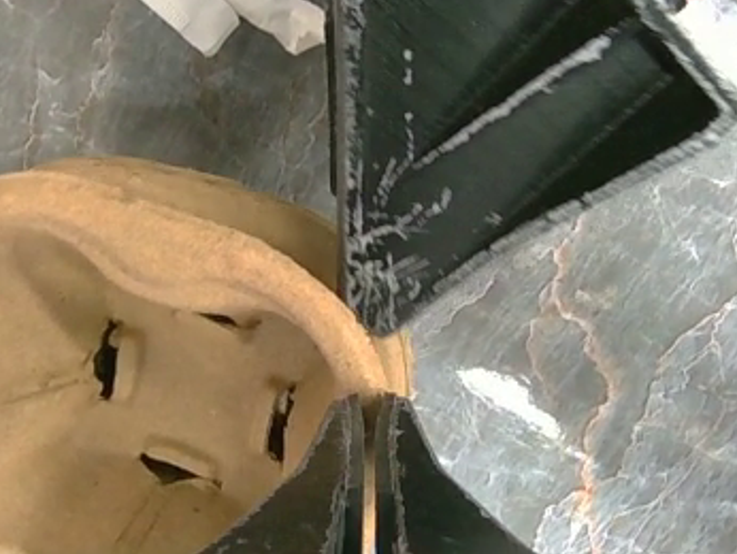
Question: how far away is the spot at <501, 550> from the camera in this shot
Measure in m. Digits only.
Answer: 0.08

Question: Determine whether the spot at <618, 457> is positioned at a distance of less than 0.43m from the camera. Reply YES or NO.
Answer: YES

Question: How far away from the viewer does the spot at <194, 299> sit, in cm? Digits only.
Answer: 15

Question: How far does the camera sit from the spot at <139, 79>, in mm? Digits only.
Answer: 228

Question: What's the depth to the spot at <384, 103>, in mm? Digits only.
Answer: 137

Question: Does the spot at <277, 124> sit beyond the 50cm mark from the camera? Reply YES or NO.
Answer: NO

